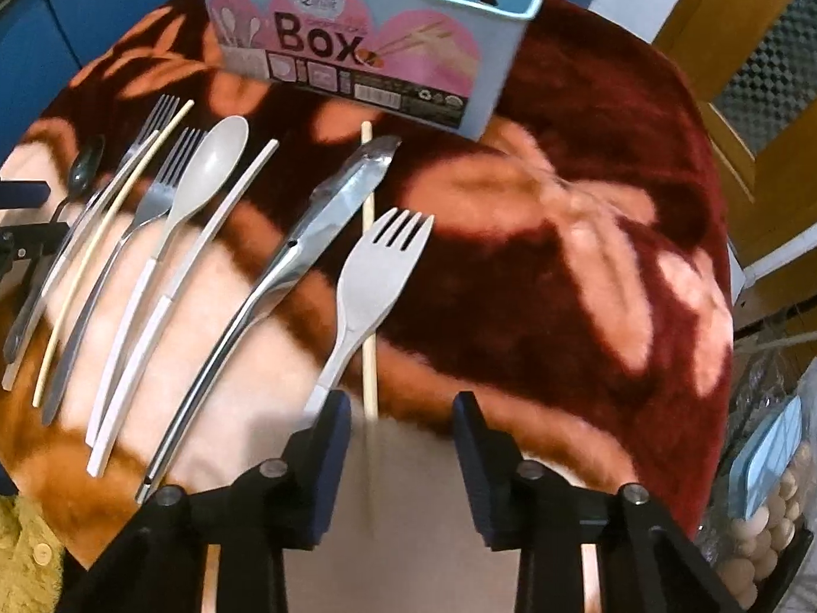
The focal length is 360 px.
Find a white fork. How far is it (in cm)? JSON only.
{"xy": [380, 263], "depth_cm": 13.5}
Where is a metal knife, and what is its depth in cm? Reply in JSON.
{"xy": [337, 199], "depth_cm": 14.7}
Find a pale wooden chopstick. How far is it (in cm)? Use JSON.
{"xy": [166, 132], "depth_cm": 15.7}
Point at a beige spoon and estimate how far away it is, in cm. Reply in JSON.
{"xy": [219, 154], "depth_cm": 14.6}
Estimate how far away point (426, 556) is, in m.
0.11
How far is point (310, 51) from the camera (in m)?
0.15
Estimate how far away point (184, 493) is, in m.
0.07
